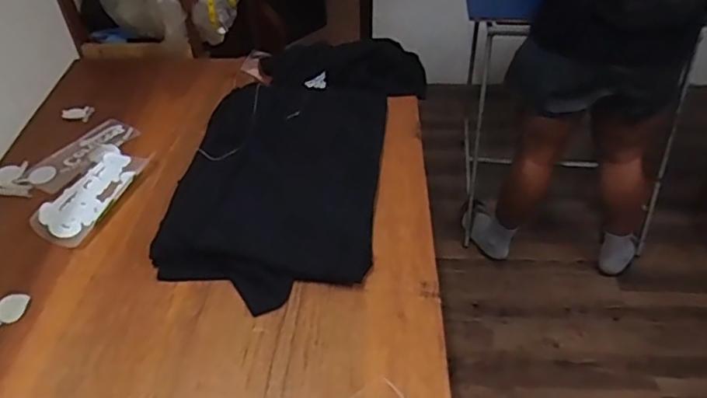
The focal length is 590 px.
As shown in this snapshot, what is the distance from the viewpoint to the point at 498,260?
208.9 centimetres

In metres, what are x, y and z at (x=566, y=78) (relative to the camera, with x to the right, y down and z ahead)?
(0.545, -0.309, 1.497)

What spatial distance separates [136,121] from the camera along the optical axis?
1401mm

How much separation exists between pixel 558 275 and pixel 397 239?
118.1 cm

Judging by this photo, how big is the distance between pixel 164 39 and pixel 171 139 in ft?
1.345

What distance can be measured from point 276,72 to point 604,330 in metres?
1.305

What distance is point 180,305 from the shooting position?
3.161 ft

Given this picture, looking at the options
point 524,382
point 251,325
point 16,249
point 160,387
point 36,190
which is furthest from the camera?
point 524,382

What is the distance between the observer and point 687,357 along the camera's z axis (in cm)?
180.4

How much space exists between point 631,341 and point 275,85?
1.361 metres

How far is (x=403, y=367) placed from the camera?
882mm

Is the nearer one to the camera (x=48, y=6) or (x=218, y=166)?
(x=218, y=166)

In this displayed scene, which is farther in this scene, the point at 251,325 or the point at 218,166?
the point at 218,166

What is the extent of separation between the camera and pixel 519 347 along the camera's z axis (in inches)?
70.94

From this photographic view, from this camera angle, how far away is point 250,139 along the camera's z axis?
1231 millimetres

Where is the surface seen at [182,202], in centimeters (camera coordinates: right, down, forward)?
(-29.5, 0.6, 101.3)

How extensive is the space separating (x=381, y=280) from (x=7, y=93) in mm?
955

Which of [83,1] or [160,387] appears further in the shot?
[83,1]

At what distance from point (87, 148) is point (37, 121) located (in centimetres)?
20.0

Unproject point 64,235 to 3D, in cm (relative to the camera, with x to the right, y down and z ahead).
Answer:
(-53.9, 6.7, 109.1)

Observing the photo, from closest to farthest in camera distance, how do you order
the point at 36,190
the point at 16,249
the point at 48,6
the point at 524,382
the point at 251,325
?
the point at 251,325, the point at 16,249, the point at 36,190, the point at 48,6, the point at 524,382

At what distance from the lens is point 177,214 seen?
38.98 inches

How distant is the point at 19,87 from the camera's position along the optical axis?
1335 mm
